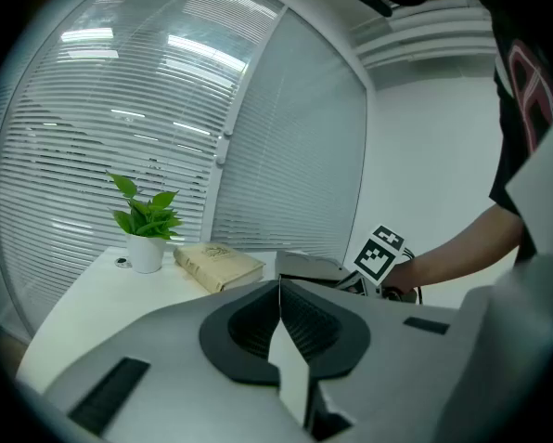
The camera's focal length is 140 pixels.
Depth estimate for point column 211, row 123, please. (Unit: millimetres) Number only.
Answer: 393
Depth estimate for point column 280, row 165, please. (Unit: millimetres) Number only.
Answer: 590
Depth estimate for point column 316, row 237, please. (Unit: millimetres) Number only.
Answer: 830
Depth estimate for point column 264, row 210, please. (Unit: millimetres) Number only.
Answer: 590
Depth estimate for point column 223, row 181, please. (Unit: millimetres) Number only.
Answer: 470
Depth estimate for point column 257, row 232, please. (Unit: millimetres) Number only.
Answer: 590
